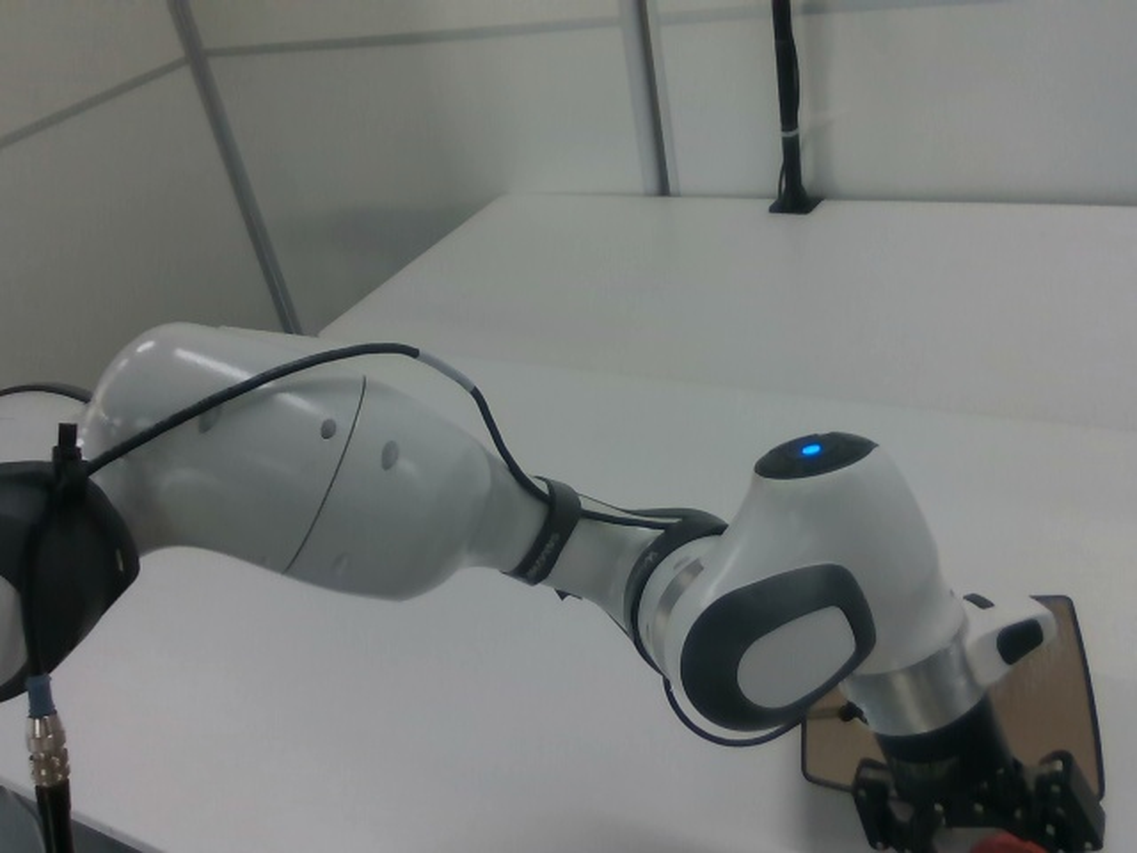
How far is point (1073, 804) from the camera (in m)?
0.649
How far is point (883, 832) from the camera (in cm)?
73.1
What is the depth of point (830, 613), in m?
0.582
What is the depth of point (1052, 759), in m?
0.662
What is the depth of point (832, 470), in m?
0.590
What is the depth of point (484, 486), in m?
0.552
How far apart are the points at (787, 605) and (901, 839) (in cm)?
26.2
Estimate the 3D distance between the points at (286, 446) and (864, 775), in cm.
45.9
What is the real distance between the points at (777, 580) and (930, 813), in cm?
22.9
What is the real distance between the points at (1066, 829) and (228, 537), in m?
0.541
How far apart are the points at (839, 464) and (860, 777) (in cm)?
25.6
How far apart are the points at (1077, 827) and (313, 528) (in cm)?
49.5
